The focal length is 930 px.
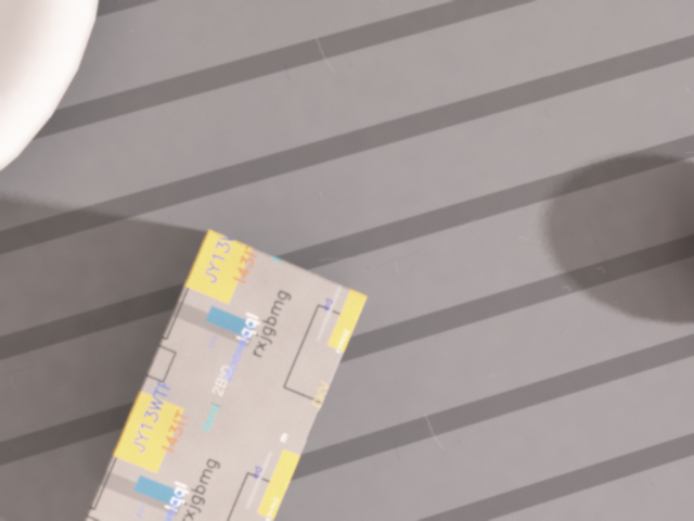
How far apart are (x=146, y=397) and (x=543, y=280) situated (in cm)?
19.5

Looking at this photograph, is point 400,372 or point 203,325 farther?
point 400,372

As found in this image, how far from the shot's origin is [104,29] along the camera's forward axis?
42.2 centimetres

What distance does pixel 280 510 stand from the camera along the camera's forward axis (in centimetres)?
43.0

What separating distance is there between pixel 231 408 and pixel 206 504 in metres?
0.037

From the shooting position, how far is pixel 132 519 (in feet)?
1.139

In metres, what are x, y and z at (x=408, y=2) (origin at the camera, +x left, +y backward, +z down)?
(-0.028, -0.432, -0.119)

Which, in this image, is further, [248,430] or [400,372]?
[400,372]

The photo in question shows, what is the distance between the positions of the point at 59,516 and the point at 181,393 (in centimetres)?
12.0

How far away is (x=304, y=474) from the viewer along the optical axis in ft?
1.413

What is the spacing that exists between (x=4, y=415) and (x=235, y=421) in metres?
0.132

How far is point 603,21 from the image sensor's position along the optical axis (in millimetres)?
440

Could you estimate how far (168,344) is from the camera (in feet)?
1.141

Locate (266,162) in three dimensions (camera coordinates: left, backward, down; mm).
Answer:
(37, -428, -45)

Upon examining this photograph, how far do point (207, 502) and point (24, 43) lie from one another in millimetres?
212

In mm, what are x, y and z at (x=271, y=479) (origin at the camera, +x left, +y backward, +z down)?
(28, -351, 82)

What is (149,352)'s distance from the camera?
16.71 inches

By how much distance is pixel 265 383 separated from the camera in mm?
351

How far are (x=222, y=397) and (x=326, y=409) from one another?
9.1 centimetres

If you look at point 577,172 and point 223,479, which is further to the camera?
point 577,172

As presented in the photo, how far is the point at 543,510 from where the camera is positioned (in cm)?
44.0
